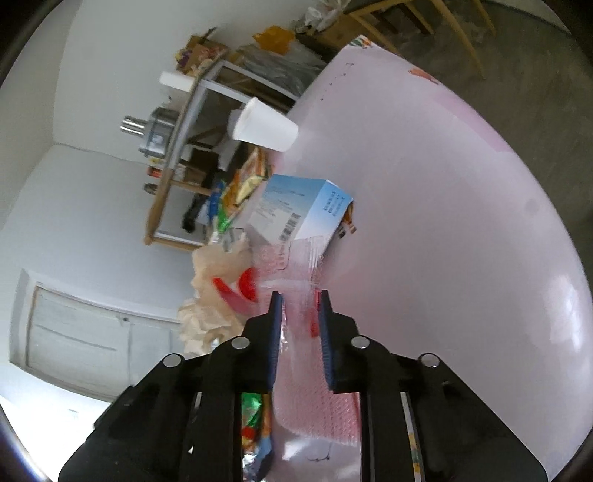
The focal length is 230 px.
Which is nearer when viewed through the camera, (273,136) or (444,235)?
(444,235)

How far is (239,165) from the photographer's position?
808 mm

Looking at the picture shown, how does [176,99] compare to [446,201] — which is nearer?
[446,201]

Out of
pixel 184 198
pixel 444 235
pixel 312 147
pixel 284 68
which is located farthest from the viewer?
pixel 184 198

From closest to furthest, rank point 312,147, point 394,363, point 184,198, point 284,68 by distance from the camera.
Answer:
point 394,363 → point 312,147 → point 284,68 → point 184,198

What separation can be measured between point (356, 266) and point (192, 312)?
0.578ft

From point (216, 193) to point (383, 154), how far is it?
0.824 metres

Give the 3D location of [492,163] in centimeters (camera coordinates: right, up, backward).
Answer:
(12.0, 5.1, -10.1)

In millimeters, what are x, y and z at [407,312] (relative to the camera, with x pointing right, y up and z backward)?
(66, -43, -130)

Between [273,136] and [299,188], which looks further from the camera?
[273,136]

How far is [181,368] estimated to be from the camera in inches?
2.44

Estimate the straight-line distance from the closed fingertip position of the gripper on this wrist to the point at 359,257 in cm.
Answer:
6.9

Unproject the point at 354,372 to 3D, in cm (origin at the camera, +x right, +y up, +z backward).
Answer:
(1.8, -4.3, -6.8)

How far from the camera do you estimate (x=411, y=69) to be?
0.574 feet

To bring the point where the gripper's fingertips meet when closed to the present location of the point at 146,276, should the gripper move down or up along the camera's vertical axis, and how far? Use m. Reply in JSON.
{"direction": "down", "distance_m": 0.247}

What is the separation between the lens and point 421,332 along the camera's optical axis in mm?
117

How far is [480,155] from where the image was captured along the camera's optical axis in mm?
107

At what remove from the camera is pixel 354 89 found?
234mm

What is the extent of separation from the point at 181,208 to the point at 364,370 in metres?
2.317

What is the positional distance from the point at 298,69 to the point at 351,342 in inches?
62.34

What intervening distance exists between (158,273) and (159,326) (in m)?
0.492

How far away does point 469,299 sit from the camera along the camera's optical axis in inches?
3.89

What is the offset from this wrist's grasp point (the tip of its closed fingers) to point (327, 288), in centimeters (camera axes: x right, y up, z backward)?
(2.1, -0.3, -6.9)

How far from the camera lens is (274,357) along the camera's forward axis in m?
0.076

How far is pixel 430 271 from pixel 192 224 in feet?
5.434

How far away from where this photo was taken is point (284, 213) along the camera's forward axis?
8.31 inches

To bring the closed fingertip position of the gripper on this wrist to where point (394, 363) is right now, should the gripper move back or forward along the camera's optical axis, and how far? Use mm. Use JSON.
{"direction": "back", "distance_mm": 63}
